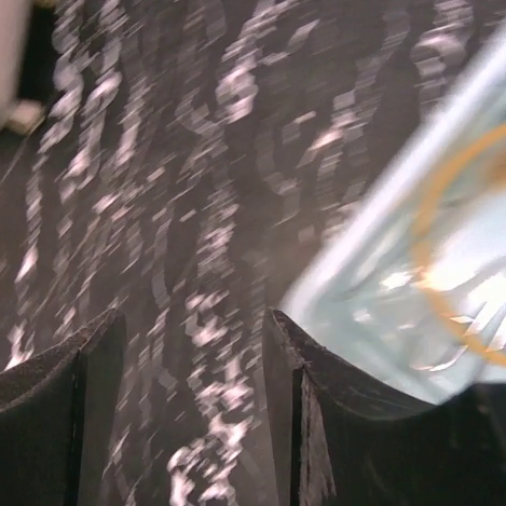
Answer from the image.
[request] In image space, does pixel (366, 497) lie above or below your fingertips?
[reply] below
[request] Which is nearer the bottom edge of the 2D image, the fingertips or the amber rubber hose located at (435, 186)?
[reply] the fingertips
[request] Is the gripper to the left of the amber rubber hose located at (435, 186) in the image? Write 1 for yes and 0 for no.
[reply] 1
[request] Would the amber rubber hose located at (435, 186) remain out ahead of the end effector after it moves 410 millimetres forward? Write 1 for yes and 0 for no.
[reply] 0
